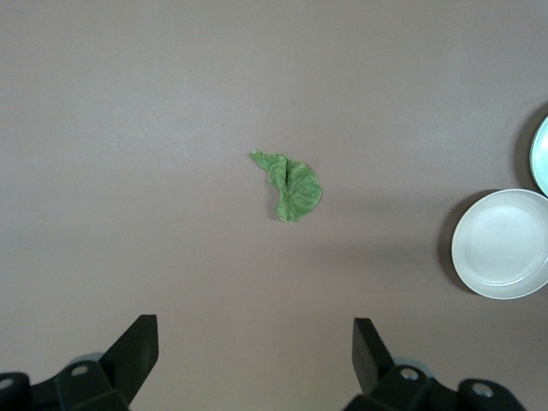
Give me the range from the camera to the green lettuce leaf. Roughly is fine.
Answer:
about 582 mm
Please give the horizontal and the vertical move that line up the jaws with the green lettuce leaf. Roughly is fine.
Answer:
37 mm right, 80 mm up
